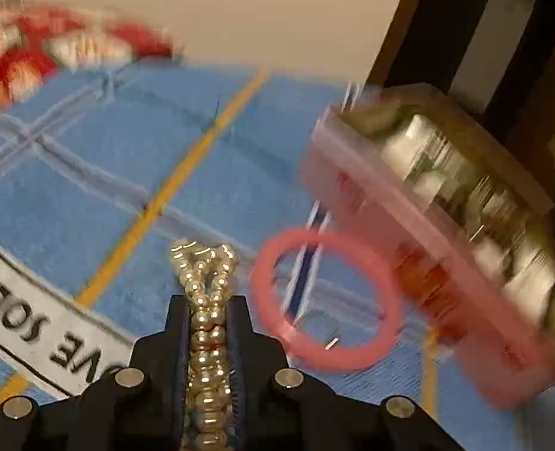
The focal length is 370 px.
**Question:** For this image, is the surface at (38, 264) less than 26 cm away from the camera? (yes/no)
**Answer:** Yes.

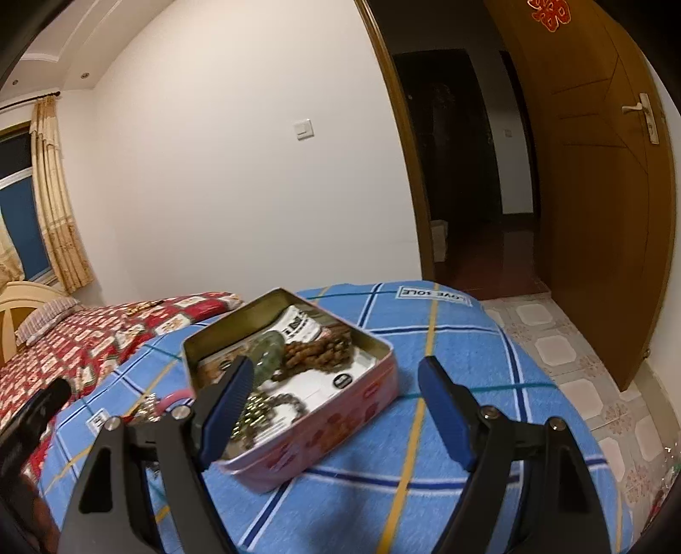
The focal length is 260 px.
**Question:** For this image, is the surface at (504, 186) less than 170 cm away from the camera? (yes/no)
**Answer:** No.

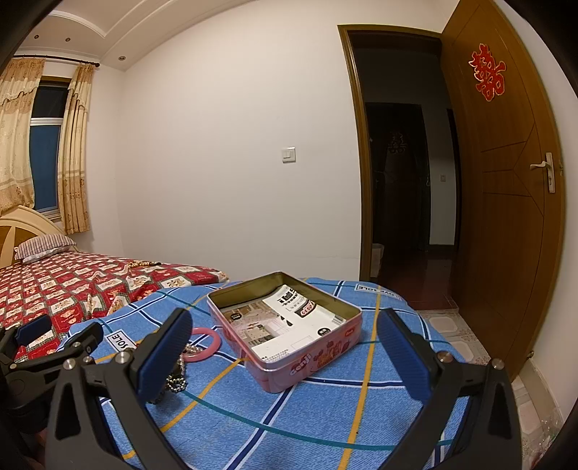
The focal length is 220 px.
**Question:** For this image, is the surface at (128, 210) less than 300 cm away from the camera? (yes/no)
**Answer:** Yes.

